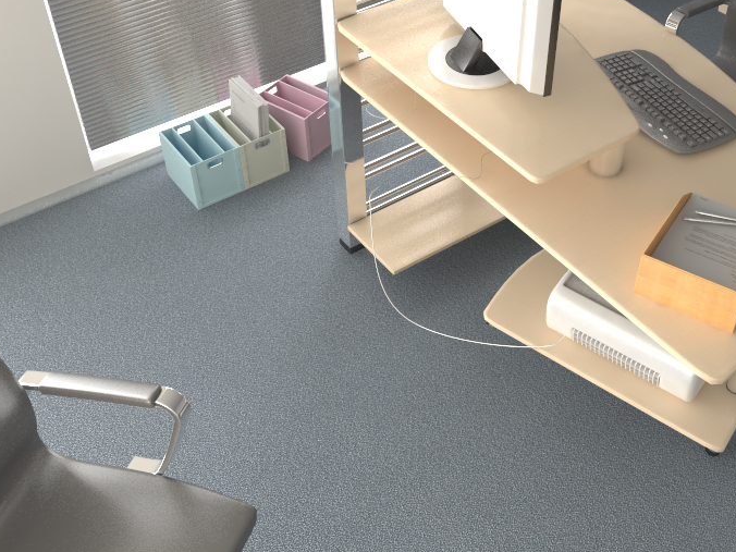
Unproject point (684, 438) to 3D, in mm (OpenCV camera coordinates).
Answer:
(889, 457, 2680)

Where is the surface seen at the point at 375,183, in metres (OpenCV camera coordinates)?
(0.03, -0.34, 3.51)

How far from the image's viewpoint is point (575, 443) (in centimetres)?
269

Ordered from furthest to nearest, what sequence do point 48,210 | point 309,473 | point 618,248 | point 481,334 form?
1. point 48,210
2. point 481,334
3. point 309,473
4. point 618,248

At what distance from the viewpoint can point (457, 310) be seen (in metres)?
3.05

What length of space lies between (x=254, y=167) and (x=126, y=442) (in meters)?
1.14

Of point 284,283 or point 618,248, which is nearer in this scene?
point 618,248

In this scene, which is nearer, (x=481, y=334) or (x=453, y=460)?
(x=453, y=460)

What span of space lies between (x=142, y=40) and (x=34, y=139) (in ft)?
1.63

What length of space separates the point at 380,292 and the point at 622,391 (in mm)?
939

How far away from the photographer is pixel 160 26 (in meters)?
3.41

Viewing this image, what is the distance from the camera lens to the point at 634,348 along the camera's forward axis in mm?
2405

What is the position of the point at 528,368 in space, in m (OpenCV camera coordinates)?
(0.48, 0.28, 2.88)

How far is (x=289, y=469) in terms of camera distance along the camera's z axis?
2.67 m

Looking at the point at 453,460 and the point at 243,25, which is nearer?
the point at 453,460

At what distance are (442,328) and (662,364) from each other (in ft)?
2.67

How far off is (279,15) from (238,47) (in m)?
0.20

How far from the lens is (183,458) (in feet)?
8.91

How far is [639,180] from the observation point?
7.71 ft

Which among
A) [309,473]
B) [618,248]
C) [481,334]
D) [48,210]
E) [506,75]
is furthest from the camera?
[48,210]

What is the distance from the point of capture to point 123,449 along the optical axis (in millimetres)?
2745

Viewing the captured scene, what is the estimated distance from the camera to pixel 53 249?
3.32m

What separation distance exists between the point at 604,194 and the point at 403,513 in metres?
0.98
